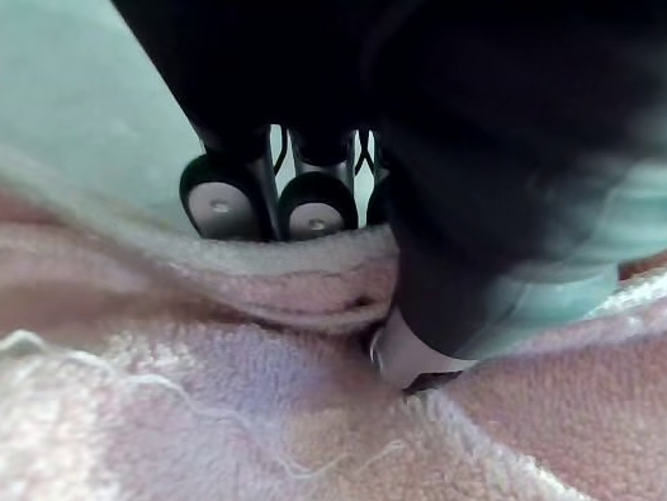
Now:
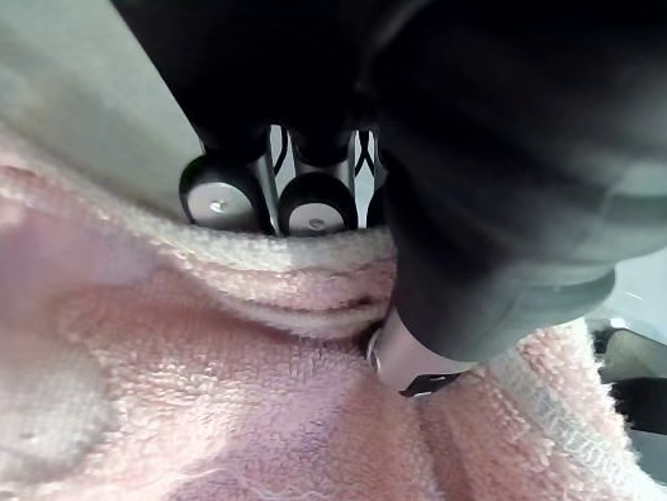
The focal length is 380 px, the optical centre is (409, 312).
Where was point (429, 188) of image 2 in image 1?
on the gripper
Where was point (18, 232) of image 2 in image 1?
out of view
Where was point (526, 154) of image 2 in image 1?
on the gripper
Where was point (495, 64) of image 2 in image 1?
on the gripper
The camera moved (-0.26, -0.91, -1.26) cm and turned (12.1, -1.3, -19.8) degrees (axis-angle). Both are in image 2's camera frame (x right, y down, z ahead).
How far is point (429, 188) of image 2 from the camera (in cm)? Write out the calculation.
Same point in image 1: it moves with the camera, so can't triangulate
Estimated depth ~ 6.1 cm
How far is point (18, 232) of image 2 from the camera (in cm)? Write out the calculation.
Same point in image 1: out of view, so can't triangulate
Estimated depth ~ 12.8 cm
